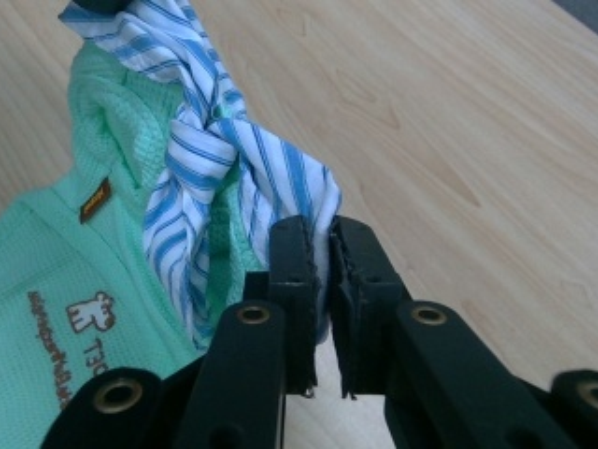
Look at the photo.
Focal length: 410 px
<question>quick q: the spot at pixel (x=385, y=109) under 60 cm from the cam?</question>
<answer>yes</answer>
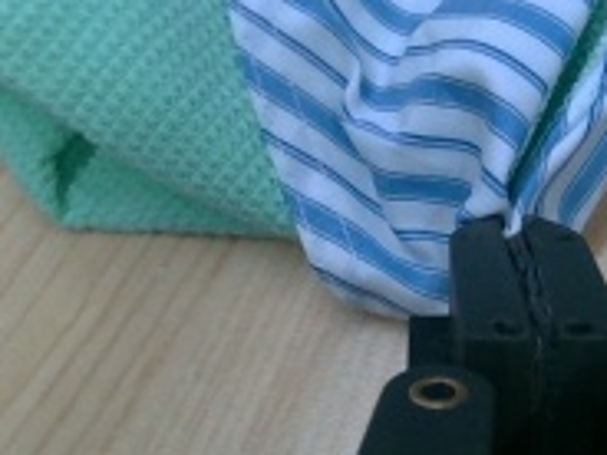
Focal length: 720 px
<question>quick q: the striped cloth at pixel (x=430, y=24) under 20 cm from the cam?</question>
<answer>yes</answer>
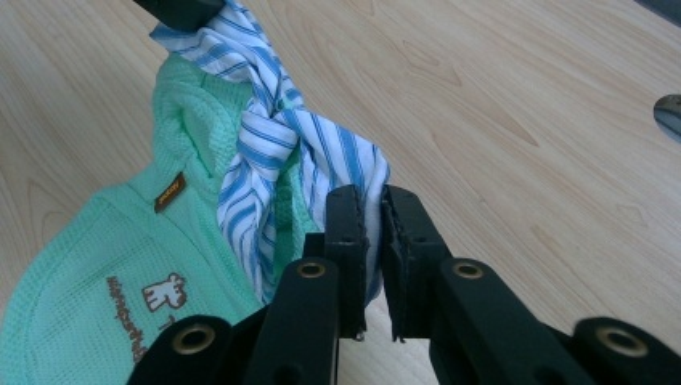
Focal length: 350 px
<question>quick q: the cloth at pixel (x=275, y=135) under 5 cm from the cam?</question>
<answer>no</answer>
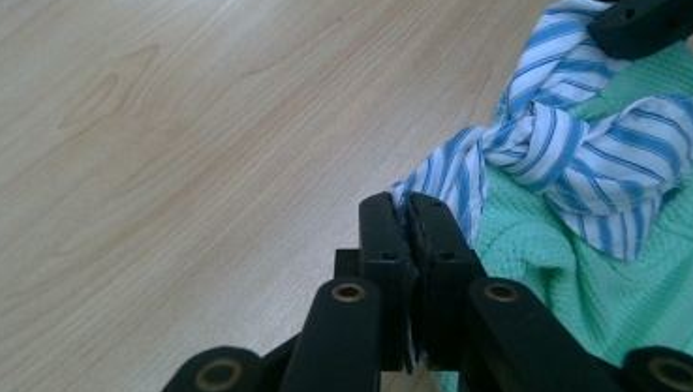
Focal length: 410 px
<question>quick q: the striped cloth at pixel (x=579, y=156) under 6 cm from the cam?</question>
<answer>no</answer>
